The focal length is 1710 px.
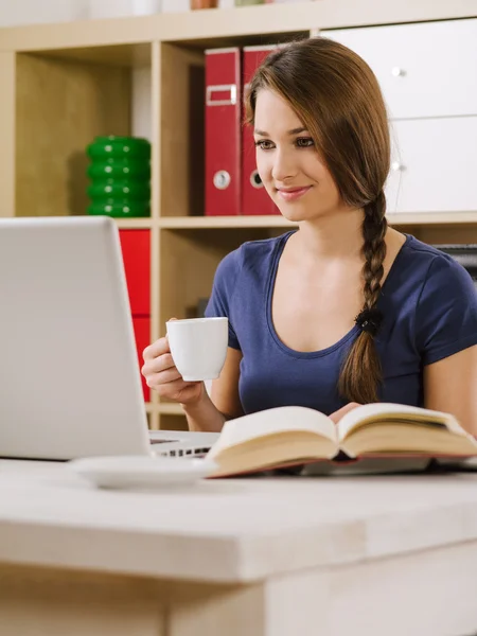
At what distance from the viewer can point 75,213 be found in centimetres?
508

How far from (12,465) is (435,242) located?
9.69ft

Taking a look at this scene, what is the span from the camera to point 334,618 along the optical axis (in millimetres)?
1278

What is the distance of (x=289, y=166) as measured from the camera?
2.63 m

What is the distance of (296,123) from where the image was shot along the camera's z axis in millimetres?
2649

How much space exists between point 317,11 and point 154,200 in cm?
72

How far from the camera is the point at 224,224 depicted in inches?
175

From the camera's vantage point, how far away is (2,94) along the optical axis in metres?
4.79

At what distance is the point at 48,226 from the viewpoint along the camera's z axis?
5.41 ft

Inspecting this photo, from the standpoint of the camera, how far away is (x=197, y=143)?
15.7 feet

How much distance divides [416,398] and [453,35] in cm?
160

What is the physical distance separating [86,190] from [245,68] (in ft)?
2.86

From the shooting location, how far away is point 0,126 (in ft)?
15.7

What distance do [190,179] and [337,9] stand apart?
777 millimetres

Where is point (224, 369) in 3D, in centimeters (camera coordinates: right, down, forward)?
(-2, 9, 290)

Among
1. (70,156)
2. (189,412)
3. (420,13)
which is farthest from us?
(70,156)

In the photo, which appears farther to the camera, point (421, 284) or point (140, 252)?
point (140, 252)

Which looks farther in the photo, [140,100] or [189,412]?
[140,100]

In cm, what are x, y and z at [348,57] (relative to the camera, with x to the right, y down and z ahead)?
(17, -41, 268)

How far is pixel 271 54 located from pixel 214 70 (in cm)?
169

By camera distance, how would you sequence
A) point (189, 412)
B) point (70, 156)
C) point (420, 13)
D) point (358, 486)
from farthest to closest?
point (70, 156)
point (420, 13)
point (189, 412)
point (358, 486)

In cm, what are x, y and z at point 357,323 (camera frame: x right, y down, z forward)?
(18, 1, 263)
